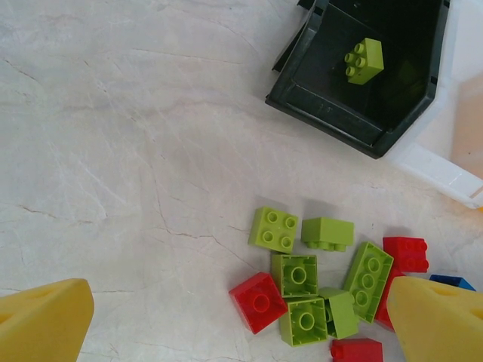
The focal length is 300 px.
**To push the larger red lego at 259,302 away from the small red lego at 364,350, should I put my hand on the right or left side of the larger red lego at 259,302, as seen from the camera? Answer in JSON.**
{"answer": "right"}

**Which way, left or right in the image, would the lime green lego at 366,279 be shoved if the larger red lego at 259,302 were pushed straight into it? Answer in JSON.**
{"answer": "right"}

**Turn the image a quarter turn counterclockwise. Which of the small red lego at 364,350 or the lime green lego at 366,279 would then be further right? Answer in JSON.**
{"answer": "the small red lego"}

